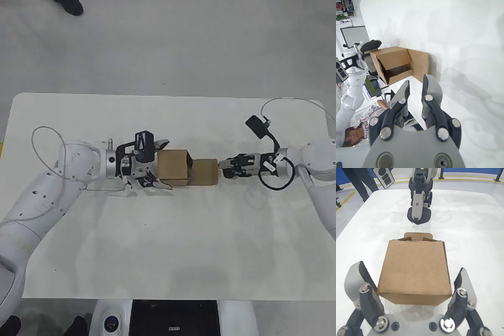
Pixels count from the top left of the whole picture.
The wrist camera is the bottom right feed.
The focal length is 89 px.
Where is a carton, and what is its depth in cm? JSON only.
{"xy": [414, 268], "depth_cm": 10.5}
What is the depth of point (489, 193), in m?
1.67
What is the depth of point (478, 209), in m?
0.32
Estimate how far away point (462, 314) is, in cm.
6.9
